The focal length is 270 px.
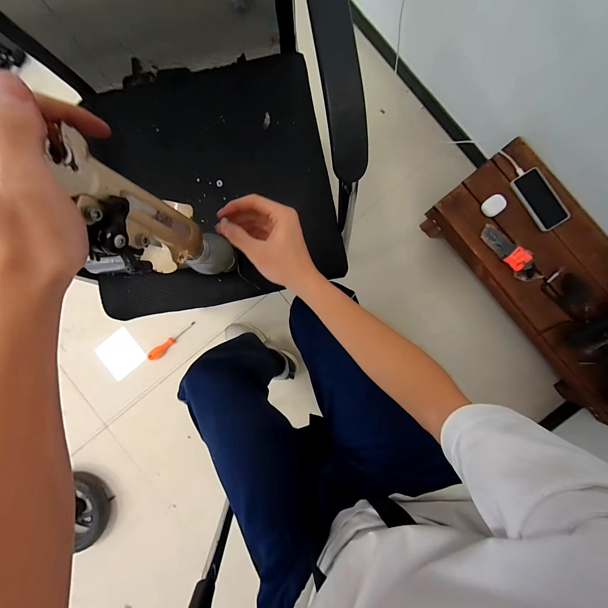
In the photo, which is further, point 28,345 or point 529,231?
point 529,231

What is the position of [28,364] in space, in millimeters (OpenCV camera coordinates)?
(-163, 36, 162)

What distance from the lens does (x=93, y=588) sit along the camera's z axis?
95.3 cm

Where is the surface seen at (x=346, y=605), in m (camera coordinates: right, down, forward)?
(0.037, 0.263, 0.238)

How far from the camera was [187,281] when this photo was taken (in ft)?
1.666

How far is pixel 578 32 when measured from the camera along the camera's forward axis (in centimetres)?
60.4

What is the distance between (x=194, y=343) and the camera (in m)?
0.994

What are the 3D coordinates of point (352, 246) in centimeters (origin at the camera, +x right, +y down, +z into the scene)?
(21.5, -25.4, 119.8)

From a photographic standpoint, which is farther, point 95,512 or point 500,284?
point 95,512

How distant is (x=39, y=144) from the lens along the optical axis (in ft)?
0.511

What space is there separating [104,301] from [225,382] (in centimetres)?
29.3

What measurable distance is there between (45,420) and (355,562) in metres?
0.298

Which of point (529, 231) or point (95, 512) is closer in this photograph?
point (529, 231)

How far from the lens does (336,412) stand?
450mm

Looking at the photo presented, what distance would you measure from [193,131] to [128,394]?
3.150 feet

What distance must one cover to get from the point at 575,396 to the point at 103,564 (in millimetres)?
1660

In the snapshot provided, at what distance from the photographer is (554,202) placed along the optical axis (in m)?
0.711

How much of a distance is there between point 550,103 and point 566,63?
0.246 ft

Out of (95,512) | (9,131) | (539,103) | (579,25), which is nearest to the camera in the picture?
(9,131)

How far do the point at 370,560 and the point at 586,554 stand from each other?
17.9cm

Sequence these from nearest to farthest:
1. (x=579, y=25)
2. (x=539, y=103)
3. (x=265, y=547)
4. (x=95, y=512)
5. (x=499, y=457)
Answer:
(x=499, y=457) → (x=265, y=547) → (x=579, y=25) → (x=539, y=103) → (x=95, y=512)

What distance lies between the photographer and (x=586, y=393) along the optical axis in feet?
2.436

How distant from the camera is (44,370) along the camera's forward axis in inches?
6.75
